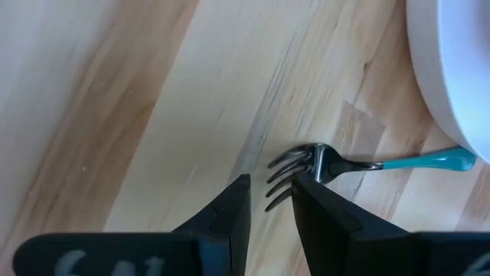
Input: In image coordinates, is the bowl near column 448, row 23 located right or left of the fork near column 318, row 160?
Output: right
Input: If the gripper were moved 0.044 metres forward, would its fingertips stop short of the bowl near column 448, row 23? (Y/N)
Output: Y
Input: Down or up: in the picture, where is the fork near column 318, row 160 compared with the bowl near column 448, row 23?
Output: down
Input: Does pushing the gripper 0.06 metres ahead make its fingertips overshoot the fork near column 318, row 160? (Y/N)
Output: Y
